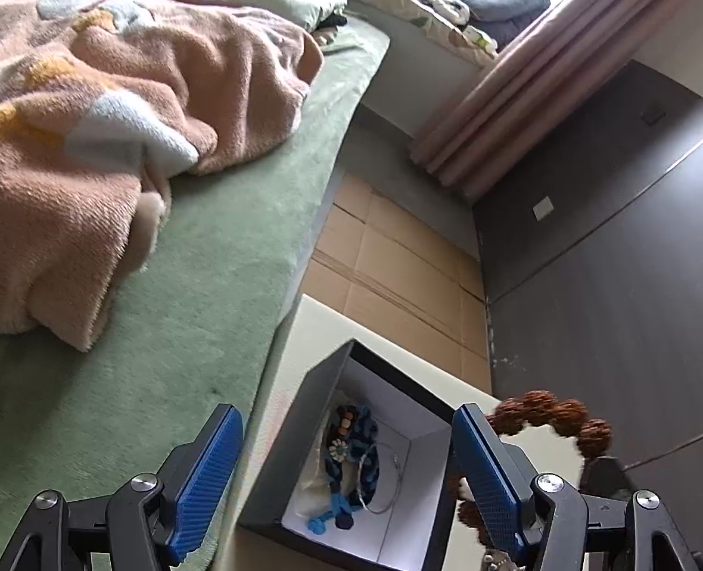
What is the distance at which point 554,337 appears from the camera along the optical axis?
957 mm

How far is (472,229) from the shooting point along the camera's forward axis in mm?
1634

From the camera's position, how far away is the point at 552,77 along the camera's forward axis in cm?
113.1

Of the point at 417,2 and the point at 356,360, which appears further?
the point at 417,2

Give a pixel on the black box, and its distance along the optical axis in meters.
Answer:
(372, 548), 0.194 meters

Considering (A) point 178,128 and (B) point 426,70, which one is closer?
(A) point 178,128

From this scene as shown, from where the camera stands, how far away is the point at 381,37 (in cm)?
110.3

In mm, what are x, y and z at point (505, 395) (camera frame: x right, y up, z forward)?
(471, -327, 1013)

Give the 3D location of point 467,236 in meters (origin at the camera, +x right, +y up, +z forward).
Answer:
(0.515, 0.221, 1.562)

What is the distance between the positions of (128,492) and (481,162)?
1.724 meters

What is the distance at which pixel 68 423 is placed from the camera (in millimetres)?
142

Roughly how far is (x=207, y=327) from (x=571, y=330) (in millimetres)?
1001

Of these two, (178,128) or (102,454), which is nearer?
(102,454)

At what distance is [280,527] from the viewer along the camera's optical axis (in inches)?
5.01

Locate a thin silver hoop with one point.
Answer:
[384,479]

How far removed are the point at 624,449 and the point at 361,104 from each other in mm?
1628

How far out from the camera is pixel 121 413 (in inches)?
6.42

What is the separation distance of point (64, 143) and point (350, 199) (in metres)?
1.103

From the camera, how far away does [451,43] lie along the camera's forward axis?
125.8cm
